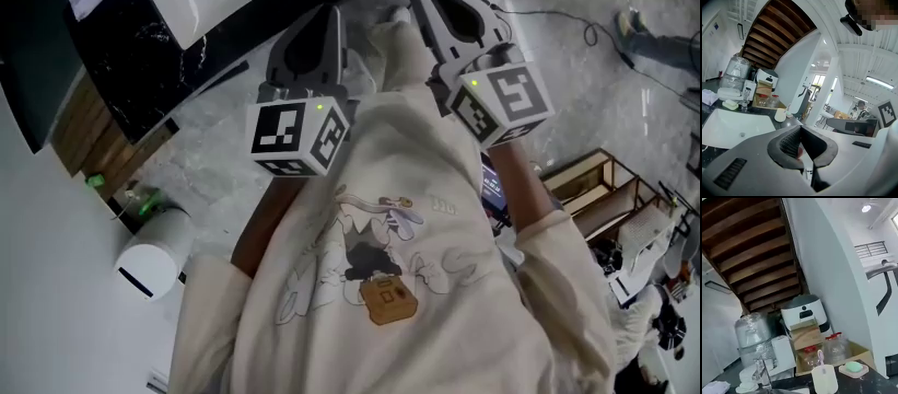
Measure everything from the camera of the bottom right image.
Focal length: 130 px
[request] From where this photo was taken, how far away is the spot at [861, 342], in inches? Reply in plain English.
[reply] The range from the camera to the spot at [861, 342] is 39.1in.
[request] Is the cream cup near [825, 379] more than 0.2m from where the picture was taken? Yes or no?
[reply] yes
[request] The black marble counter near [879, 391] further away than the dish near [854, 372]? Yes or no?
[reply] no
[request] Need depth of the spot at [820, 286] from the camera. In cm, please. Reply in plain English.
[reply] From where the picture was taken, the spot at [820, 286] is about 183.0cm away.
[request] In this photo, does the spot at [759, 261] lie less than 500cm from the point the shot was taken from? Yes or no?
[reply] yes
